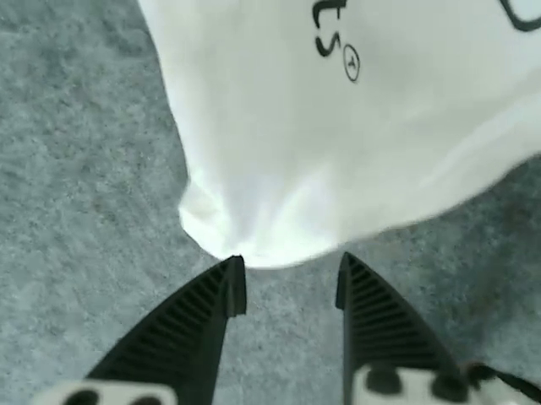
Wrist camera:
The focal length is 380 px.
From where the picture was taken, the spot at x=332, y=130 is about 154 mm away.
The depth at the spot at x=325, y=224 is 169 mm.
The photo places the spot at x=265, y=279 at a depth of 180 mm.
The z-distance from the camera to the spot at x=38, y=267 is 179 mm.
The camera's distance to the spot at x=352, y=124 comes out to 153 mm.
